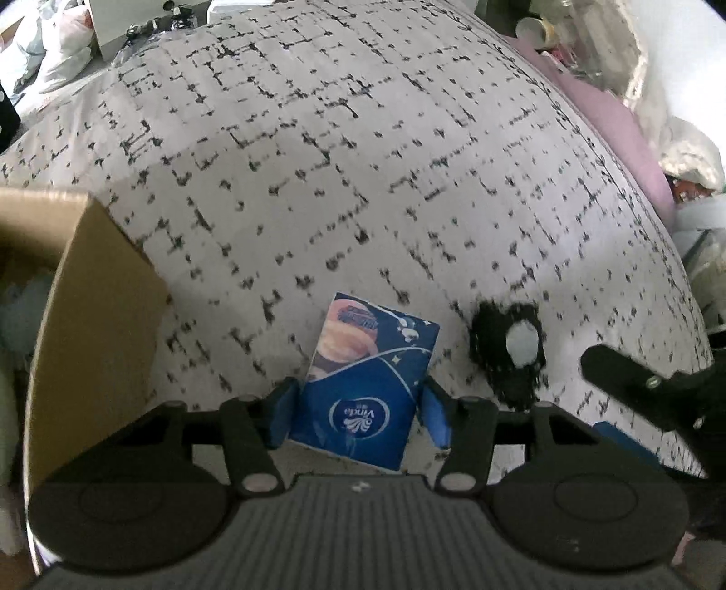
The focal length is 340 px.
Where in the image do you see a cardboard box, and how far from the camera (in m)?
(90, 326), 0.087 m

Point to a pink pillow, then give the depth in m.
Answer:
(613,117), 0.315 m

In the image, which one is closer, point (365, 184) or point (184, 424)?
point (184, 424)

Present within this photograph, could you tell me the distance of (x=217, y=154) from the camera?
0.608ft

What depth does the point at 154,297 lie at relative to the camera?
0.136 m

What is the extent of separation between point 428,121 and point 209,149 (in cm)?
15.7

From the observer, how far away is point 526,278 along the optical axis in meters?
0.209

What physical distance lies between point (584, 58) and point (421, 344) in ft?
1.984

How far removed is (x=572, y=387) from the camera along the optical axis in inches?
7.69

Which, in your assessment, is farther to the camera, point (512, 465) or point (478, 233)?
point (478, 233)

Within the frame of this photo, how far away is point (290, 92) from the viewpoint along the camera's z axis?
8.18 inches

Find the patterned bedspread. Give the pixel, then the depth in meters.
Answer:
(363, 181), 0.203 meters

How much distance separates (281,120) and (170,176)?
82 mm

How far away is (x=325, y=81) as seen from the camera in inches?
8.50

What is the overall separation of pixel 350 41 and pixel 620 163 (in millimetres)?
320

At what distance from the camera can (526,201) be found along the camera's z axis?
0.227 meters

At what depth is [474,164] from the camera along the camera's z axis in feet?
0.733

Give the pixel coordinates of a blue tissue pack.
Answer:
(366,382)

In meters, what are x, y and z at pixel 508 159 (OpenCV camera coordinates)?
(0.118, -0.113, 0.232)

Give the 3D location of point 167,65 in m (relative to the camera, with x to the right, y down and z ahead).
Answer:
(-0.156, -0.193, 0.190)
